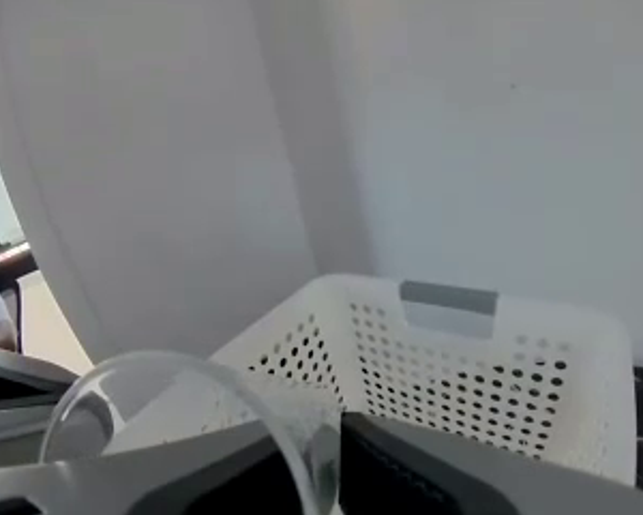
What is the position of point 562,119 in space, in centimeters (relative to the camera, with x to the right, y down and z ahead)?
(30.9, -18.0, 33.8)

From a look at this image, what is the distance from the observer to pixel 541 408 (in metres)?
0.206

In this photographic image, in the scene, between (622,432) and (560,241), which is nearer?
(622,432)

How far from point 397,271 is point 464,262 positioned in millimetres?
260

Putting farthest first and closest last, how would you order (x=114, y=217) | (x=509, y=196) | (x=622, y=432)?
(x=114, y=217), (x=509, y=196), (x=622, y=432)

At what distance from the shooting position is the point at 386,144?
70.0 centimetres

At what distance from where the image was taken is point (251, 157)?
1245mm

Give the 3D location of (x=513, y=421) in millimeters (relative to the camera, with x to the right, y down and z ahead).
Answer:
(159, 138, 228)

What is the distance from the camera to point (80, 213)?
3.411ft

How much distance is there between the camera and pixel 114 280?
1.157m

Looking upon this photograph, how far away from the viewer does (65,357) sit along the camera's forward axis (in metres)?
1.330

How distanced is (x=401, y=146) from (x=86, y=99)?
108.3cm

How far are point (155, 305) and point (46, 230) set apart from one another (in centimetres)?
51.2

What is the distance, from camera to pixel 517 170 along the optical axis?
432mm

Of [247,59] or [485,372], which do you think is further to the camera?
[247,59]

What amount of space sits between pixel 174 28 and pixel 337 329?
49.30 inches

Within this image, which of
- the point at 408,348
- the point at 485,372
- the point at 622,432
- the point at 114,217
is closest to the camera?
the point at 622,432

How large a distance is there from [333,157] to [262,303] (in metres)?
0.773

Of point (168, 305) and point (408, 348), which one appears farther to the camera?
point (168, 305)

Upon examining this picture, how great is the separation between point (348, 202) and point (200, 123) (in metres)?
0.651

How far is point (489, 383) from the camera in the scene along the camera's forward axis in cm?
23.1

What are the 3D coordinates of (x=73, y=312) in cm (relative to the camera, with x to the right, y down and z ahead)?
(-99.1, 21.7, 112.1)

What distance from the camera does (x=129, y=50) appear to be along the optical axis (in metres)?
0.948
